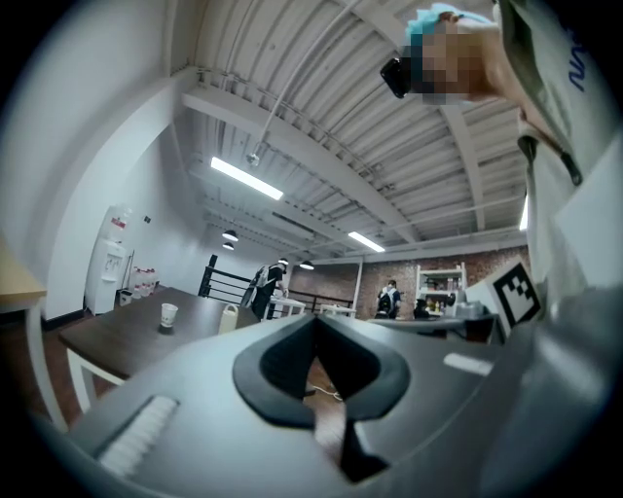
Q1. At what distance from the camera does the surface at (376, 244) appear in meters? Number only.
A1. 3.17

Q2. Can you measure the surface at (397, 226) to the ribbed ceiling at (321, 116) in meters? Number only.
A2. 2.25

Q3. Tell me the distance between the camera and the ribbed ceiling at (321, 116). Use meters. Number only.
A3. 1.40

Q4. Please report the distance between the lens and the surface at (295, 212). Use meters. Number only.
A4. 3.53

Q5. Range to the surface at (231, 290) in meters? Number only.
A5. 4.88

